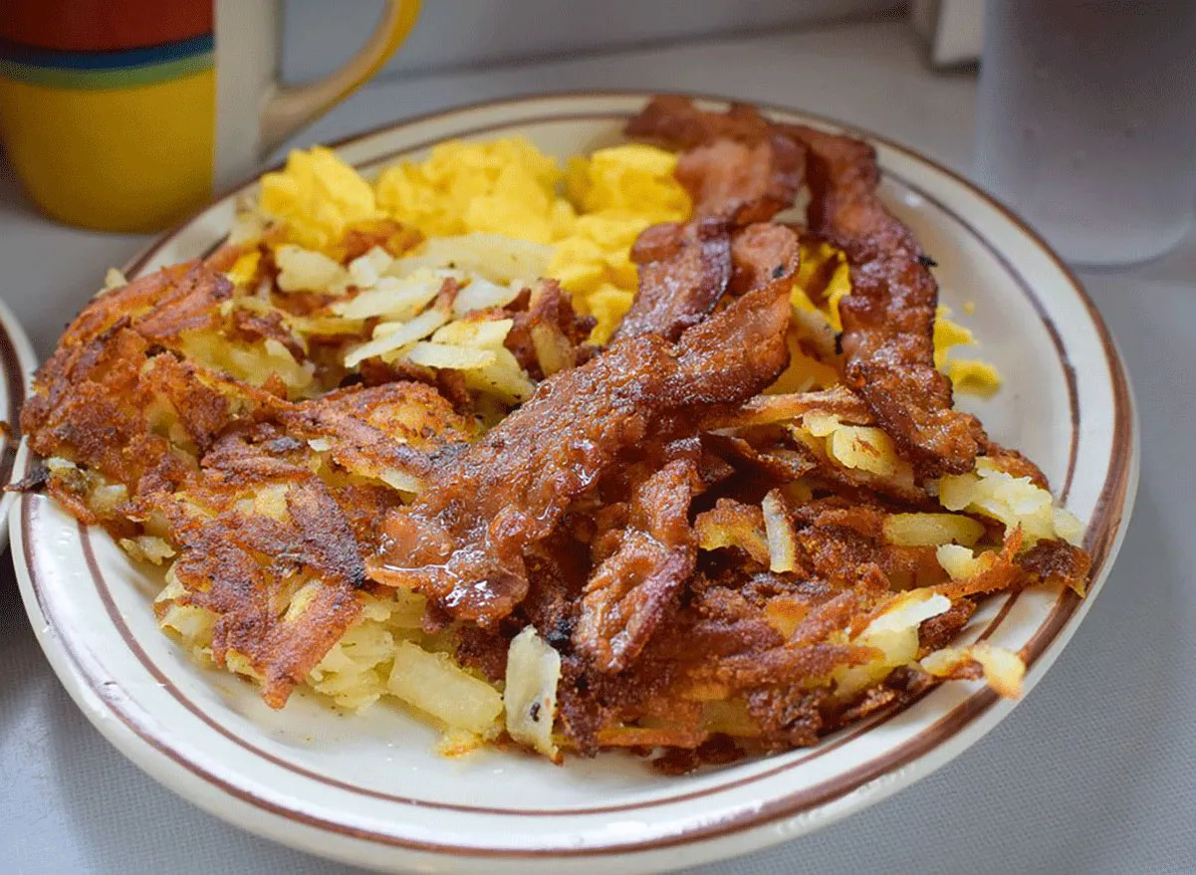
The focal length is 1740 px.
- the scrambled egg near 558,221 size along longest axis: 18.5 centimeters.
